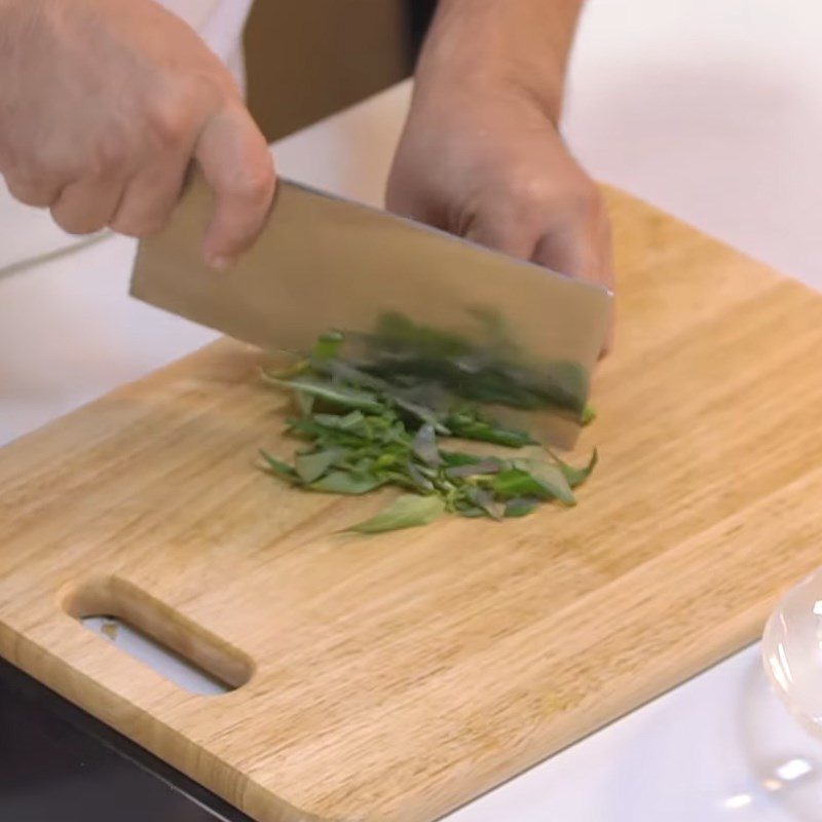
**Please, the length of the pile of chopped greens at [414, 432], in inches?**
5.6 in

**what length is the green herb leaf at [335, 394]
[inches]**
1.8 in

